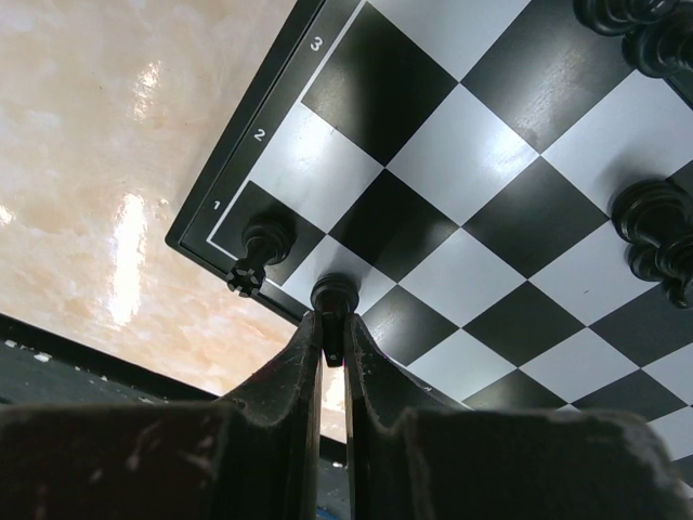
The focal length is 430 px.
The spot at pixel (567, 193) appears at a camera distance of 125 millimeters.
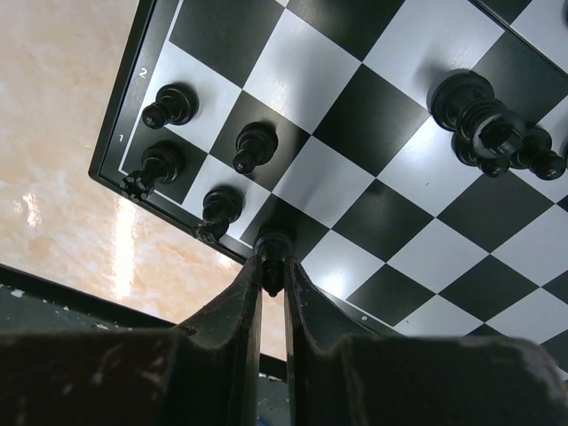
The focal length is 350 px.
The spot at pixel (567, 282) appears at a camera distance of 153 millimeters.
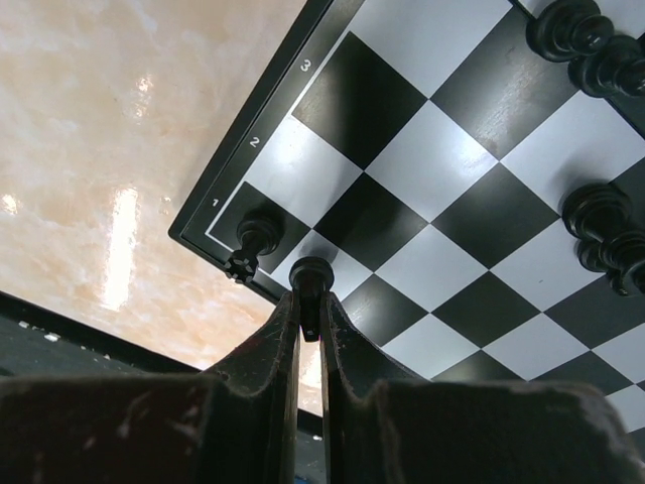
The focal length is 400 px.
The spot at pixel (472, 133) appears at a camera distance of 125 millimeters.
